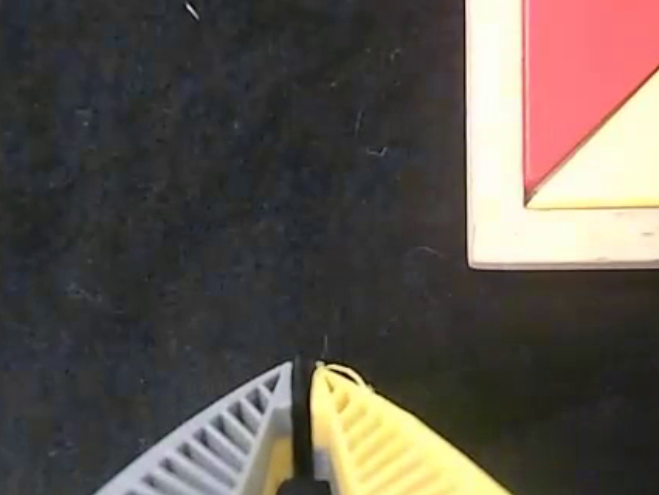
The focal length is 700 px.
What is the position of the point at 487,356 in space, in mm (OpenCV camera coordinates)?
(30, 21, 134)

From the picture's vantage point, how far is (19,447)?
0.139 m

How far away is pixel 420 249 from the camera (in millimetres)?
138

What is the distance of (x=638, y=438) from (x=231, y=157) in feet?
0.310

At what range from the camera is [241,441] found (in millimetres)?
103

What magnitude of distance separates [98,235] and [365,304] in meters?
0.055

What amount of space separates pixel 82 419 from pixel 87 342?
15 millimetres

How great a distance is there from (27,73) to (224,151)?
45 mm

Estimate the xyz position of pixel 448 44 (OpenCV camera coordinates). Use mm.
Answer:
(24, -40, 141)

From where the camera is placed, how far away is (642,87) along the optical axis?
135 millimetres

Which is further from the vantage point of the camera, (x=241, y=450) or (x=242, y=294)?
(x=242, y=294)

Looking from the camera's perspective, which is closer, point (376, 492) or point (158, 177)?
point (376, 492)

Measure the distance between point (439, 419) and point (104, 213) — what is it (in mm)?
78

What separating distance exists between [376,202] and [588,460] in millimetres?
63

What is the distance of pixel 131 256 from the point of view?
0.141 m

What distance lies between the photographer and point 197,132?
14.3 centimetres

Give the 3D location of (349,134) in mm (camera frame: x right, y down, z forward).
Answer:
(4, -23, 141)

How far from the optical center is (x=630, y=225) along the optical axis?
0.132m

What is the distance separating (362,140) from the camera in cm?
14.1

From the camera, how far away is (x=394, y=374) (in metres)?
0.135

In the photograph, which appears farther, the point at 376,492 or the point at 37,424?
the point at 37,424
